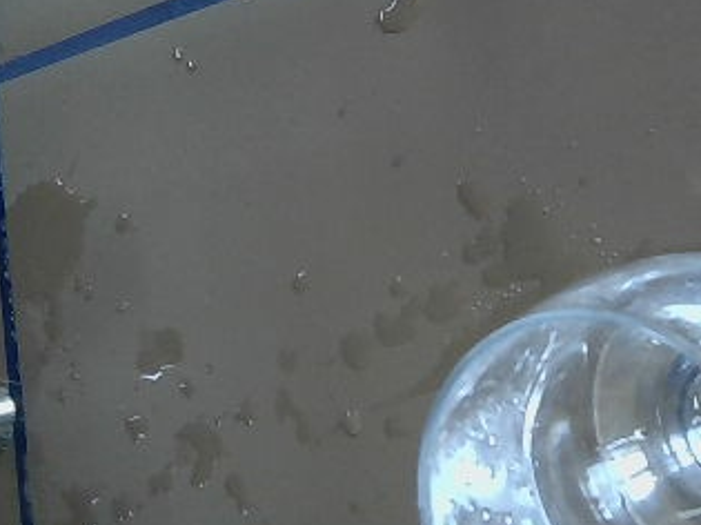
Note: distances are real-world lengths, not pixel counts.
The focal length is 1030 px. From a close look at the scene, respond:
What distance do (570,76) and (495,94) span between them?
1.25 inches

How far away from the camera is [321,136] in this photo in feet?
1.435

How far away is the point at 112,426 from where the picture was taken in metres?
0.517

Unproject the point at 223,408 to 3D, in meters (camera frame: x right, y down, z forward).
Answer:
(-0.056, 0.065, 0.474)

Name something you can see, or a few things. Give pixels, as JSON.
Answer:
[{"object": "little clear wine", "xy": [633, 523]}]

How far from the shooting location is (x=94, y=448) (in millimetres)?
524

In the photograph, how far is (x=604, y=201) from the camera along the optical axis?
362 millimetres

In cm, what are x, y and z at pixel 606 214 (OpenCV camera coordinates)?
(9.2, -1.7, 36.2)

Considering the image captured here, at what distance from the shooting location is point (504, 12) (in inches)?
15.15

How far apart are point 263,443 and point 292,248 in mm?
87

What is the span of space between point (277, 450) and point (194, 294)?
0.270 ft

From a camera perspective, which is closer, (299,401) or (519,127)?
(519,127)

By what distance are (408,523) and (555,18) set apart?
0.206m

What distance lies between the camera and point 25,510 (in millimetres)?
556

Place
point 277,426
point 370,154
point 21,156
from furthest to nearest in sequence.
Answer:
1. point 21,156
2. point 277,426
3. point 370,154

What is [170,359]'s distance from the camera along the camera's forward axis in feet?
1.616

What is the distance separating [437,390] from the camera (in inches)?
15.98

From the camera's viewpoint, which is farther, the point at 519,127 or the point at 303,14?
the point at 303,14
